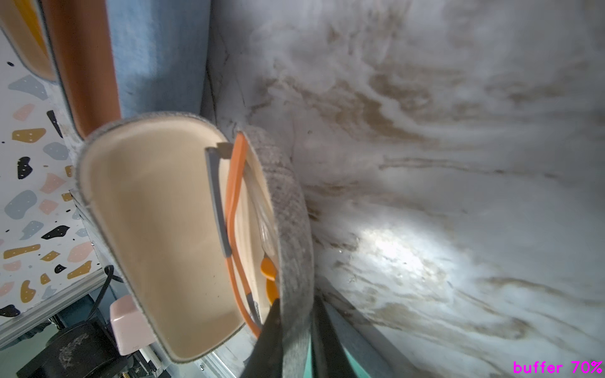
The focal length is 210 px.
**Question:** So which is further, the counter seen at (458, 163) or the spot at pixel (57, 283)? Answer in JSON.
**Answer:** {"estimate": "spot at pixel (57, 283)"}

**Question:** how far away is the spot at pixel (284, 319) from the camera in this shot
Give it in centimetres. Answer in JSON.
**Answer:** {"estimate_cm": 7.1}

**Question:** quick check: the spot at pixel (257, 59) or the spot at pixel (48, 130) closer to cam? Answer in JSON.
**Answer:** {"estimate": "spot at pixel (257, 59)"}

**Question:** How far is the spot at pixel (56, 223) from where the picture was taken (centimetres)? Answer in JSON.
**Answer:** {"estimate_cm": 48.3}

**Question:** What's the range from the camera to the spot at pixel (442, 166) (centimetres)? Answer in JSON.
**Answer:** {"estimate_cm": 8.2}

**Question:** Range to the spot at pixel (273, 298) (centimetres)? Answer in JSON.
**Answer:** {"estimate_cm": 11.0}

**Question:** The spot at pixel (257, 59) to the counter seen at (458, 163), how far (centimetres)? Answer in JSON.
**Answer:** {"estimate_cm": 10.0}

